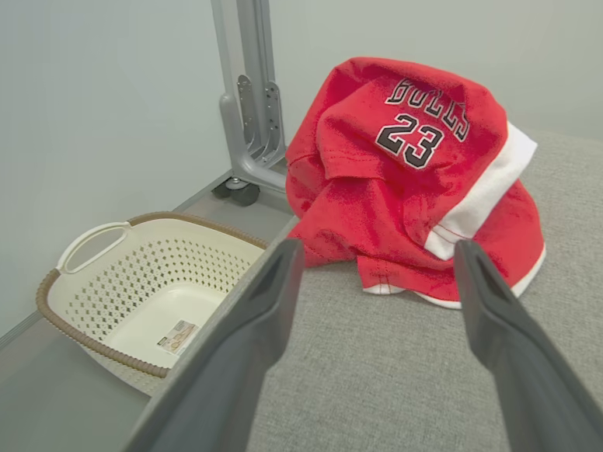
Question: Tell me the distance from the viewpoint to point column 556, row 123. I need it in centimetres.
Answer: 64.5cm

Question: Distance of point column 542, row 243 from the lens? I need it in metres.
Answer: 0.228m

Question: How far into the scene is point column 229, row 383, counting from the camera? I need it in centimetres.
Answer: 6.9cm

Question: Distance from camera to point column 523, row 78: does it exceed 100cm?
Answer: no

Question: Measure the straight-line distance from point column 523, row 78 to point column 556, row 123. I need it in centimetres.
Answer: 10.8cm

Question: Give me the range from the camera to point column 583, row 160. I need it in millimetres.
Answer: 337mm

